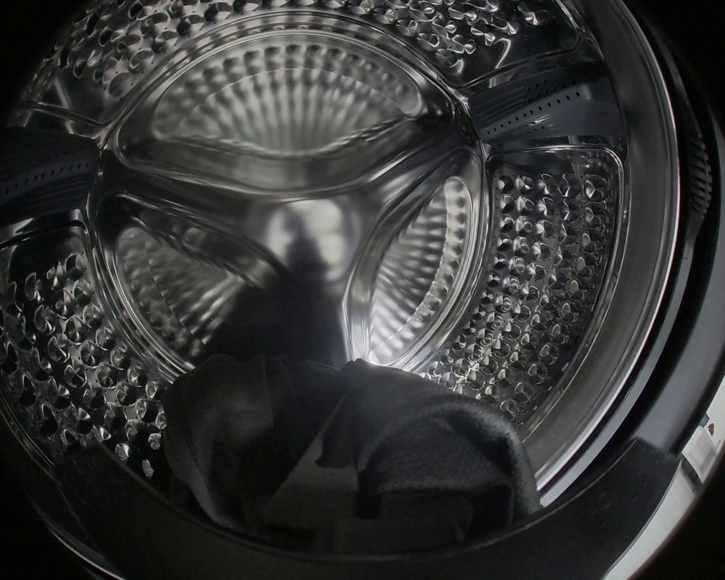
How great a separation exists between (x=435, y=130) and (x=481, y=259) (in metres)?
0.20

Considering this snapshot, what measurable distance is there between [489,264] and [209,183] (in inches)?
13.98

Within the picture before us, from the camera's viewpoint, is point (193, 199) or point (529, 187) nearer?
point (193, 199)

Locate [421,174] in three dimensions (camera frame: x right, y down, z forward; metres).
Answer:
(0.067, -0.127, 0.192)

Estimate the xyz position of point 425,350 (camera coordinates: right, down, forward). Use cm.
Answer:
(10.8, 10.2, 31.1)

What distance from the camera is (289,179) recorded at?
14.3 centimetres

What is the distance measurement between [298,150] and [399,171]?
3.90 inches

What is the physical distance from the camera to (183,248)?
14.0 centimetres

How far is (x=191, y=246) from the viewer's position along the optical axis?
142mm

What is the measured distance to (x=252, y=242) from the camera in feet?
0.50

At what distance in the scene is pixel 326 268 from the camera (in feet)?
0.58

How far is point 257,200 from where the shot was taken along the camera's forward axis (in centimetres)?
14.1

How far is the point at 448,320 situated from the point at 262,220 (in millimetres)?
298

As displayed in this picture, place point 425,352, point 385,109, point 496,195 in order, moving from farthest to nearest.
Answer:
point 425,352 → point 496,195 → point 385,109

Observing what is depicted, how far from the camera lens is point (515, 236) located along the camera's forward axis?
0.724 feet

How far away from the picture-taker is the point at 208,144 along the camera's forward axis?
0.383 ft

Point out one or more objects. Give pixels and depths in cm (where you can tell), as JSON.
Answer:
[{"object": "steel drum", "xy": [302, 188], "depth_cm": 14.8}, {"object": "dark cloth", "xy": [423, 453]}]

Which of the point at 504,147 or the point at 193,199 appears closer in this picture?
the point at 193,199
